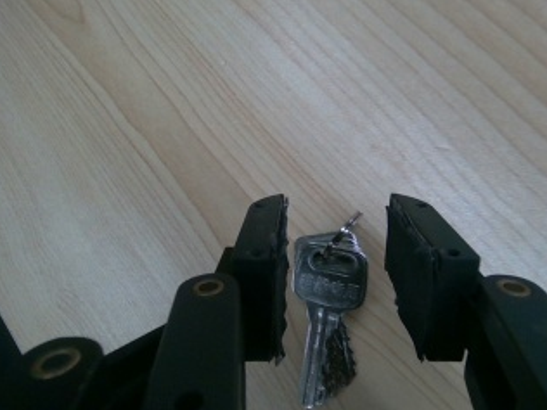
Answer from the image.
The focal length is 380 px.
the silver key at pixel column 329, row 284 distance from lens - 4.8 inches.
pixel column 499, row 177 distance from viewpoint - 4.9 inches.
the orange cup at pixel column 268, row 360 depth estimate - No orange cup in view.
